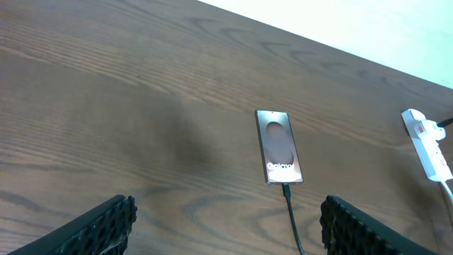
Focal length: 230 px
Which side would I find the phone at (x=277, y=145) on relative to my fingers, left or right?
right

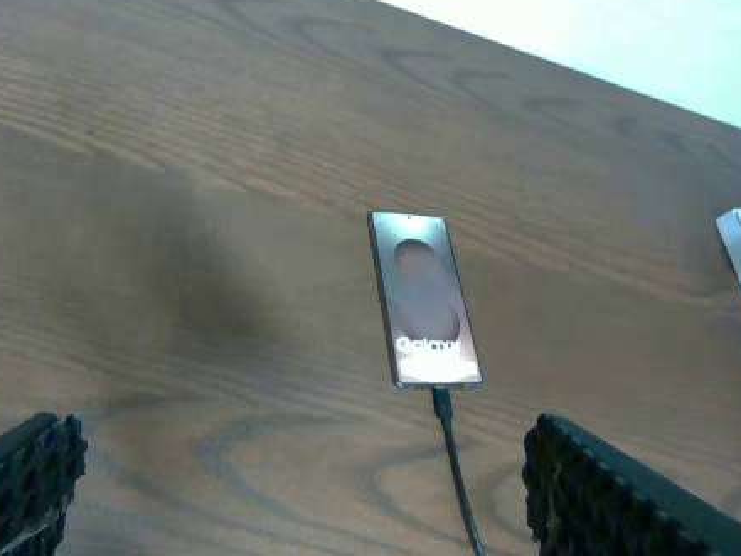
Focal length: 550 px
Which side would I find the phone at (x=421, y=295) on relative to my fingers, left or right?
right

